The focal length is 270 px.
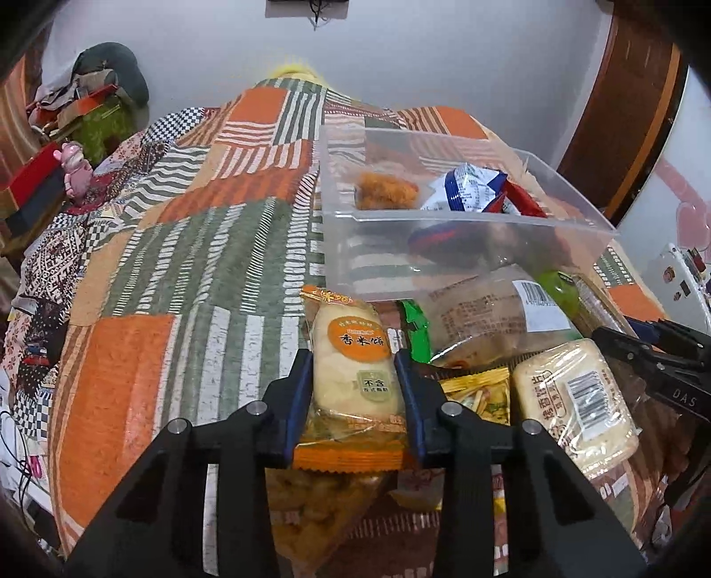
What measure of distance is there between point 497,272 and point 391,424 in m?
0.10

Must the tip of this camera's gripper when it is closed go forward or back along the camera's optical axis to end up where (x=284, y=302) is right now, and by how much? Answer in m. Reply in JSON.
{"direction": "forward", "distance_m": 0.056}

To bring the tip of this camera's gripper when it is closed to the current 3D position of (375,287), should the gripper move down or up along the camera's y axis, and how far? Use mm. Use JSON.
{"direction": "up", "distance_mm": 35}

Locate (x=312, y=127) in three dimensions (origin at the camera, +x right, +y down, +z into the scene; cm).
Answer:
(-8.8, -31.8, 47.4)

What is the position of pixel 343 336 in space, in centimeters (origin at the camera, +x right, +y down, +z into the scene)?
(-0.6, 2.1, 11.7)

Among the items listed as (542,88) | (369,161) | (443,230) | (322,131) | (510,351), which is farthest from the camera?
(542,88)

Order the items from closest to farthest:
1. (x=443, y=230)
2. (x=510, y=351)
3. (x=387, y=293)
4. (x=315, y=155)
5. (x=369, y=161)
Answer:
(x=510, y=351) → (x=443, y=230) → (x=387, y=293) → (x=369, y=161) → (x=315, y=155)

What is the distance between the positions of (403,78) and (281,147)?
49.91 inches

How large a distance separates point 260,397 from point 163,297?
0.12 m

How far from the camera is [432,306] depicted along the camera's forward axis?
0.15 meters

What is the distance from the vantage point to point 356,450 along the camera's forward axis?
76mm

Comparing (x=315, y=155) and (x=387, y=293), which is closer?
(x=387, y=293)

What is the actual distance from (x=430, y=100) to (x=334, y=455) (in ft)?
5.88

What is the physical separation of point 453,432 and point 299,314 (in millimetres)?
134

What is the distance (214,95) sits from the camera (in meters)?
1.07

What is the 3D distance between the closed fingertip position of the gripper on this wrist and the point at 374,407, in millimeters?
42

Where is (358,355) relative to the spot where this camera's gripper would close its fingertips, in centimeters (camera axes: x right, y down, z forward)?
(0.1, -0.7, -2.1)

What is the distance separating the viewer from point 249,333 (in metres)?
0.17

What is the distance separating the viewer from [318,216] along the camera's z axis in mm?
251

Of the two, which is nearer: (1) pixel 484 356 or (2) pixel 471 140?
(1) pixel 484 356

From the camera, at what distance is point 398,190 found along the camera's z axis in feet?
0.63

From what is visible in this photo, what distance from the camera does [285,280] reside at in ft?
0.65

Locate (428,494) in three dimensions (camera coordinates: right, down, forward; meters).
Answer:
(0.028, 0.081, 0.082)

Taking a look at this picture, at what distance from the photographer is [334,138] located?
216mm

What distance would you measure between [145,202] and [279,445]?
0.42 meters

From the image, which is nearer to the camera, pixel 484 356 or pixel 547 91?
pixel 484 356

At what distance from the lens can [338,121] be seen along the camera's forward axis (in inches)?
19.17
